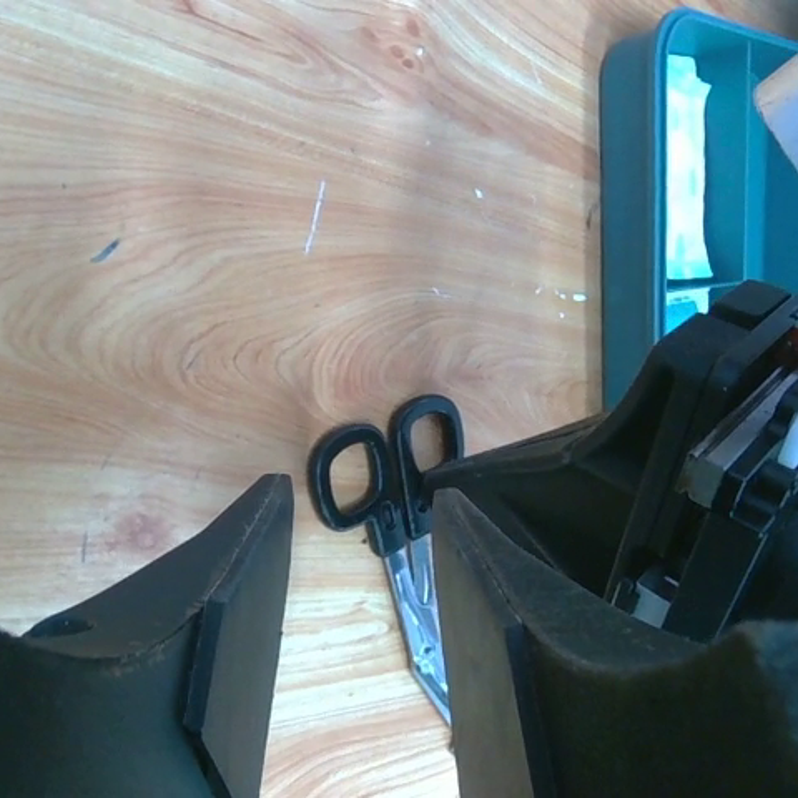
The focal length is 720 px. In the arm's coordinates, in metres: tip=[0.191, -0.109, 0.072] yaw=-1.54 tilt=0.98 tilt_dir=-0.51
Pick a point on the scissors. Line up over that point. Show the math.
Scissors: at (391, 511)
Going straight down, the gripper lands at: (214, 453)
Gap right in the picture ≈ 0.063 m
Gap up in the picture ≈ -0.024 m
Picture right, in the arm's axes = (cos(yaw), sin(yaw)) = (cos(-1.54), sin(-1.54)) = (0.031, -1.000)
Picture up, in the arm's axes = (-sin(yaw), cos(yaw)) = (1.000, 0.031)
Move = gap right * picture right + gap up * picture up = 0.063 * (0.031, -1.000) + (-0.024) * (1.000, 0.031) = (-0.022, -0.064) m
Goal = tip + move = (0.191, -0.109) + (-0.022, -0.064) = (0.169, -0.173) m
Length of the move = sqrt((-0.022)^2 + (-0.064)^2) = 0.068 m
Lined up before moving (within 0.02 m)? 0.068 >= 0.02, so no
